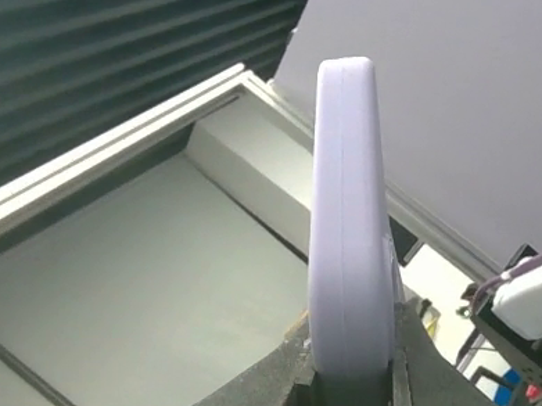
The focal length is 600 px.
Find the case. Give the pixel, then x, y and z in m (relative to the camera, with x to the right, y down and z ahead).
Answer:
(350,225), at (0.015, 0.004, 0.109)

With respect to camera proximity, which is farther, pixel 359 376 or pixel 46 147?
pixel 46 147

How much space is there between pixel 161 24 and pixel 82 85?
0.477 m

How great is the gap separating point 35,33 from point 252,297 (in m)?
1.726

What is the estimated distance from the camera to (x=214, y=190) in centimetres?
390.9

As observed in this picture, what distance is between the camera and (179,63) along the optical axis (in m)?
3.356

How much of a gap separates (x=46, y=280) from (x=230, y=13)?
5.556 ft

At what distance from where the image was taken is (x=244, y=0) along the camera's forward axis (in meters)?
3.440

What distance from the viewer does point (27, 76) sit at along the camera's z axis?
2641 mm

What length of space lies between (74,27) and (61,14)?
0.097 meters

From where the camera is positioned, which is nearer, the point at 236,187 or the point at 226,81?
the point at 226,81

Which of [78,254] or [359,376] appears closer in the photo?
[359,376]

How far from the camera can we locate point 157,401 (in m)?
3.038

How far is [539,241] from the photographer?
0.814 meters

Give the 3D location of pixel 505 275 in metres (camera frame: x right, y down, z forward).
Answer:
(0.219, 0.067, 0.532)

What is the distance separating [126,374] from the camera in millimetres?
3080

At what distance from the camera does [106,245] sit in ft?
11.386

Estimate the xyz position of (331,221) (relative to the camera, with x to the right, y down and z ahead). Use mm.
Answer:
(11, 3, 110)
